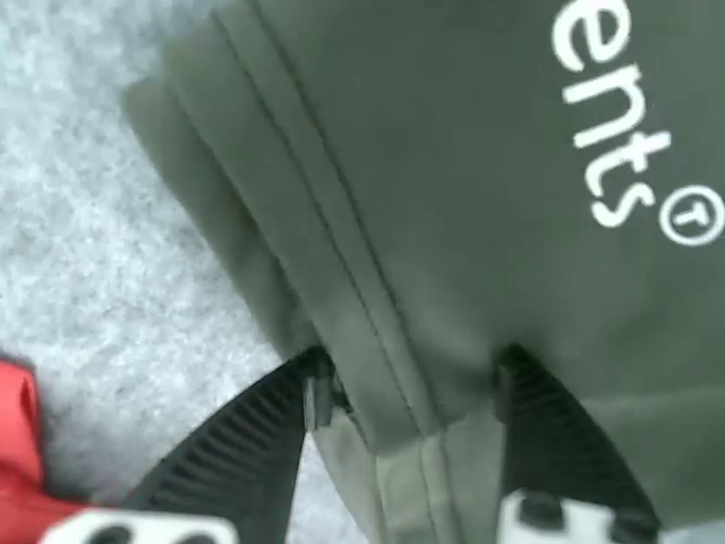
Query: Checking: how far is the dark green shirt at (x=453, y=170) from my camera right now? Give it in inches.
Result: It's roughly 4.0 inches from the lens.
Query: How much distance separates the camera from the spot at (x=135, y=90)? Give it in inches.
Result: Roughly 3.9 inches from the viewpoint.
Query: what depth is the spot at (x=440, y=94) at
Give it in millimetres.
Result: That's 95 millimetres.
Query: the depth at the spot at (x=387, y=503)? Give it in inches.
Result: It's 5.1 inches away.
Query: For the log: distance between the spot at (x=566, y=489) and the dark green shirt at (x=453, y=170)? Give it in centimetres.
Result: About 6.0 centimetres.
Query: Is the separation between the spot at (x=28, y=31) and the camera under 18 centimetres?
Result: yes
